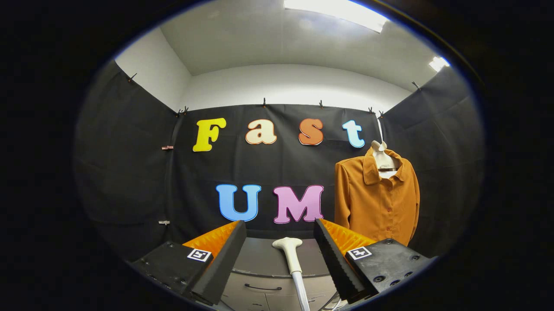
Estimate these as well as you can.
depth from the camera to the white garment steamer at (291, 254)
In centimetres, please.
36.3
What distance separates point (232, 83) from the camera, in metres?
1.270
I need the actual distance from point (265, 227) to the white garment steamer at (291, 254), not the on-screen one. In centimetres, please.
57.5
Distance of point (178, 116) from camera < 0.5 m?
No.
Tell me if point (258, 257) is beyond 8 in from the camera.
Yes.
